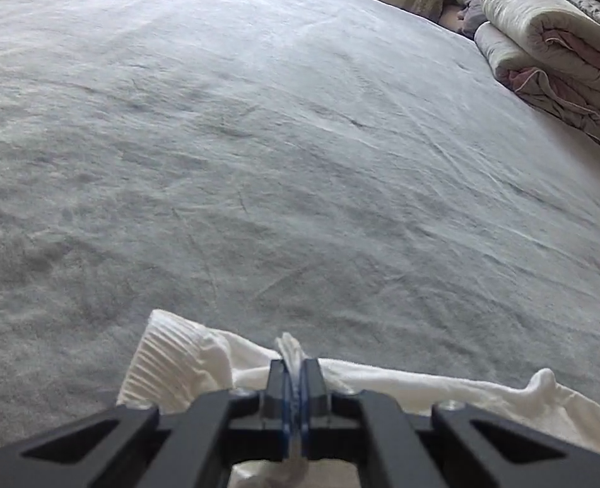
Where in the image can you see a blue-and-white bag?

The camera can't see the blue-and-white bag from here.

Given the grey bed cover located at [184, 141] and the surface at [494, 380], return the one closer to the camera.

The surface at [494, 380] is the nearer one.

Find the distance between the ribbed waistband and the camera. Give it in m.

I'd estimate 0.17 meters.

